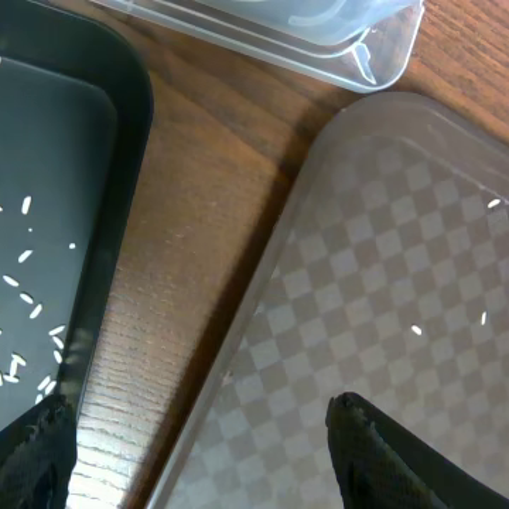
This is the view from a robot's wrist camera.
- How far are the tips of the gripper jaws from the black tray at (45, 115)? Round it.
- ~0.14 m
